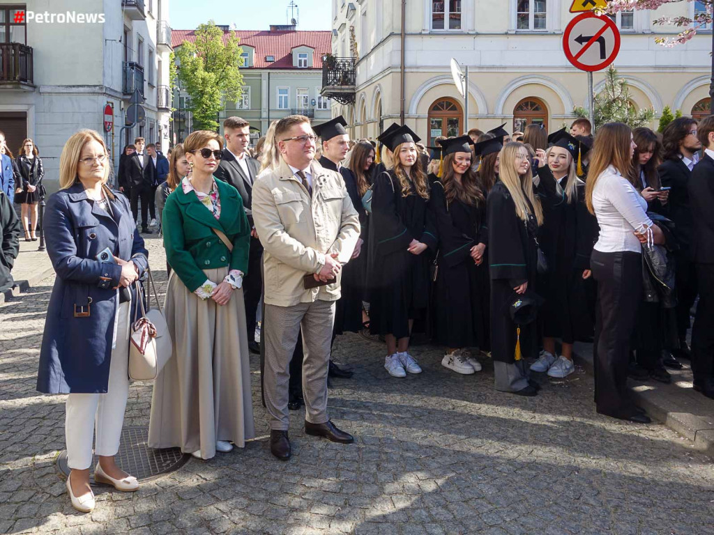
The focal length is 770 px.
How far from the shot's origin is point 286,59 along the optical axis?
75875mm

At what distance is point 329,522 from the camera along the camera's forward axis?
4016mm

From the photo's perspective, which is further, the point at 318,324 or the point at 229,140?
the point at 229,140

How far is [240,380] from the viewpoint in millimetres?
4953

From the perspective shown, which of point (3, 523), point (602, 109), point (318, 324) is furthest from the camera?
point (602, 109)

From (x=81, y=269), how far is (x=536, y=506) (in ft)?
9.08

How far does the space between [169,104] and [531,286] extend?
40.1m

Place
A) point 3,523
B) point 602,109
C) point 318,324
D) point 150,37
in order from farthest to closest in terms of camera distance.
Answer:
point 150,37 > point 602,109 > point 318,324 > point 3,523

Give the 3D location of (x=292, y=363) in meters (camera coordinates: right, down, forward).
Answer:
(-0.51, 0.76, 6.05)

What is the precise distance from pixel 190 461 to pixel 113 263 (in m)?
1.44

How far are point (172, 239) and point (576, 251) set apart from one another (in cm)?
367

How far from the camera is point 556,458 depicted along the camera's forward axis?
4.92 m

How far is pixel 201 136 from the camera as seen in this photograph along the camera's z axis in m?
4.90

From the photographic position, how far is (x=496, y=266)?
629 cm

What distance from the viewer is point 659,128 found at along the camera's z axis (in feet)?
43.1

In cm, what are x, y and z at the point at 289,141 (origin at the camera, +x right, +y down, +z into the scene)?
(-44, -81, 496)

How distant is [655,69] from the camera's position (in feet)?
92.6

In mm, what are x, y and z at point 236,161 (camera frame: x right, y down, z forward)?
(-1113, -984, 7105)

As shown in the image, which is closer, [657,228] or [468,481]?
[468,481]

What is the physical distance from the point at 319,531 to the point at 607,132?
359 cm

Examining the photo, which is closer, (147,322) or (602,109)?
(147,322)

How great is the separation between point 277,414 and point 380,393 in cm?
152

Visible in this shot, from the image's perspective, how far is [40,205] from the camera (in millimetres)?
16625
